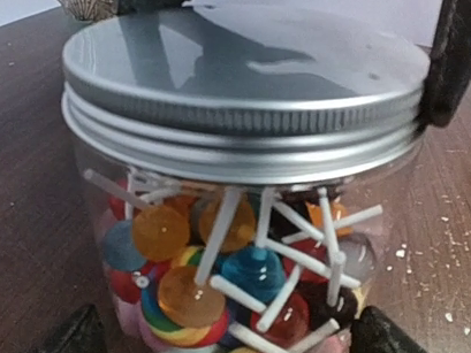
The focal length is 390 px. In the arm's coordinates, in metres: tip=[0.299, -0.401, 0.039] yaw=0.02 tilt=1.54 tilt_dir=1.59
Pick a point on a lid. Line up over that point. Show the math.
Lid: pixel (242, 94)
Where the gripper would land: (229, 329)
Error right in the picture ≈ -0.002 m
Error up in the picture ≈ -0.009 m (measured parallel to the ground, though from here the point appears above the landing spot)
Picture right, in the arm's axes = (cos(yaw), sin(yaw)) = (cos(0.02), sin(0.02)) = (1.000, 0.020)
Picture up, in the arm's axes = (-sin(yaw), cos(yaw)) = (-0.020, 1.000)
Move = error right * picture right + error up * picture up = -0.002 * (1.000, 0.020) + (-0.009) * (-0.020, 1.000) = (-0.002, -0.009) m
New position = tip + move = (0.299, -0.401) + (-0.002, -0.009) = (0.297, -0.410) m
Distance to move = sqrt((-0.002)^2 + (-0.009)^2) = 0.009 m
Lined up already (within 0.02 m)? 0.009 < 0.02, so yes
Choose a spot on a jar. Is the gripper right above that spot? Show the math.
Jar: pixel (247, 135)
Where the gripper would land: (229, 329)
Error right in the picture ≈ -0.001 m
Error up in the picture ≈ -0.013 m (measured parallel to the ground, though from here the point appears above the landing spot)
Picture right, in the arm's axes = (cos(yaw), sin(yaw)) = (cos(0.02), sin(0.02)) = (1.000, 0.020)
Picture up, in the arm's axes = (-sin(yaw), cos(yaw)) = (-0.020, 1.000)
Move = error right * picture right + error up * picture up = -0.001 * (1.000, 0.020) + (-0.013) * (-0.020, 1.000) = (-0.001, -0.013) m
New position = tip + move = (0.299, -0.401) + (-0.001, -0.013) = (0.298, -0.414) m
Distance to move = sqrt((-0.001)^2 + (-0.013)^2) = 0.013 m
Lined up (within 0.02 m)? 0.013 < 0.02, so yes
